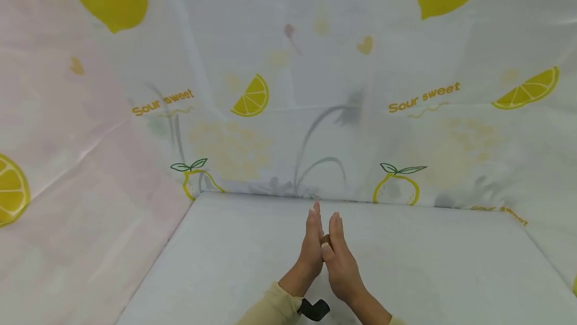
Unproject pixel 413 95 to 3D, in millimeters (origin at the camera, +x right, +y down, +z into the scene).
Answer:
(272, -163, 534)

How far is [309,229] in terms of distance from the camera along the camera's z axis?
45.1cm

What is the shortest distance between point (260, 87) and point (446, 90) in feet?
1.330

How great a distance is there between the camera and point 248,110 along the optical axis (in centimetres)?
58.8

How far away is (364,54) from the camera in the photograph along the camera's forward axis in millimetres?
482

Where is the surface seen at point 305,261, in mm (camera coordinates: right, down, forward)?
(30, 194, 438)

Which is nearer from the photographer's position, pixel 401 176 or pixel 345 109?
pixel 345 109

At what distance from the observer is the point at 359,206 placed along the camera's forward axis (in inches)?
30.26

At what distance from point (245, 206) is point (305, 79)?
1.549 ft

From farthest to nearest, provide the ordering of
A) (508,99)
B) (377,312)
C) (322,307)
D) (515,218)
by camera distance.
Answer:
(515,218) > (508,99) > (322,307) > (377,312)

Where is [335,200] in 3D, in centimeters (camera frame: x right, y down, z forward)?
(14.9, 13.6, 78.4)

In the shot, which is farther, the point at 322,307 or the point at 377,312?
the point at 322,307

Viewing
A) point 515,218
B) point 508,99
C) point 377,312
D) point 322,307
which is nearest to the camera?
point 377,312

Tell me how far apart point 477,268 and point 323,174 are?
433mm

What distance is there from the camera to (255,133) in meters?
0.626

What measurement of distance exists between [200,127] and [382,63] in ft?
1.512

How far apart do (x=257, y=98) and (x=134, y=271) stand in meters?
0.514

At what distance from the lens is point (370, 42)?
1.539ft

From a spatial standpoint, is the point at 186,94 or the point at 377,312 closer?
the point at 377,312

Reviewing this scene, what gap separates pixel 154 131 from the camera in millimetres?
659

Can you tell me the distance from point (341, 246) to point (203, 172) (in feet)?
1.683

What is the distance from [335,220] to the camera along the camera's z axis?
1.599 feet

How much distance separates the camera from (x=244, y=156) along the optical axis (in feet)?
2.235
